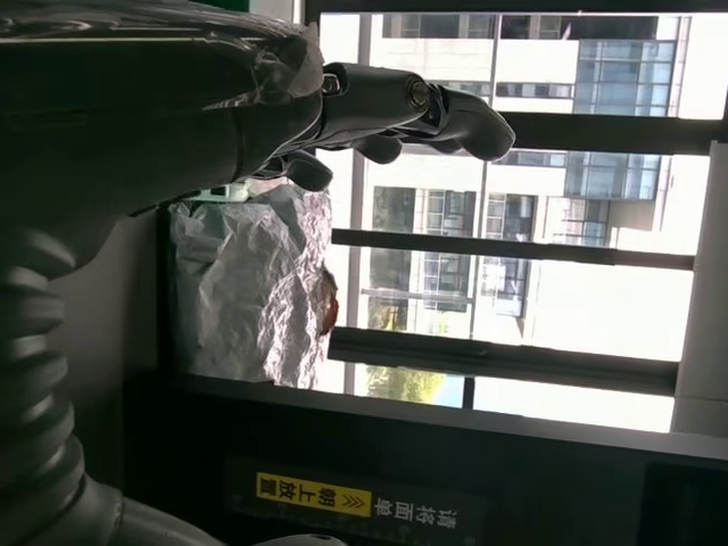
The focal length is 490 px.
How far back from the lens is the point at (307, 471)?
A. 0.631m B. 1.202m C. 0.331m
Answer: C
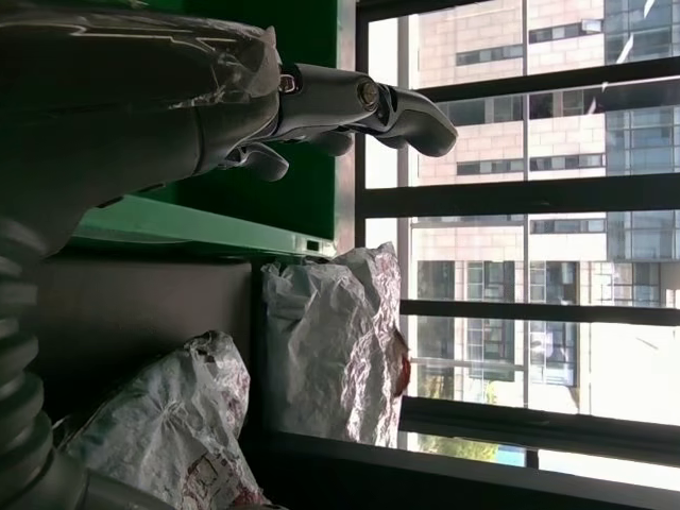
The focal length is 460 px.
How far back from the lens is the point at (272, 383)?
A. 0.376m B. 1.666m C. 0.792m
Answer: A
